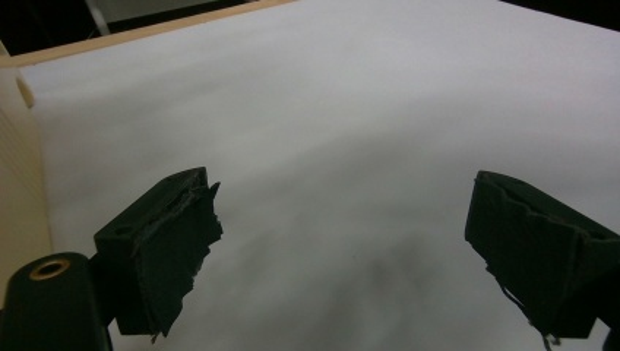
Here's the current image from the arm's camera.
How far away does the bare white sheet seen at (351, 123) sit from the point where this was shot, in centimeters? 27 cm
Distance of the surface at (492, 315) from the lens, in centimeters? 15 cm
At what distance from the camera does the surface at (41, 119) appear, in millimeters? 275 mm
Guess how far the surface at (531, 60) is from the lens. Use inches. 14 in
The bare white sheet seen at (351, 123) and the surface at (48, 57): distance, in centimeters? 36 cm
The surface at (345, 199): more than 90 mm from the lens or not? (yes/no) Yes
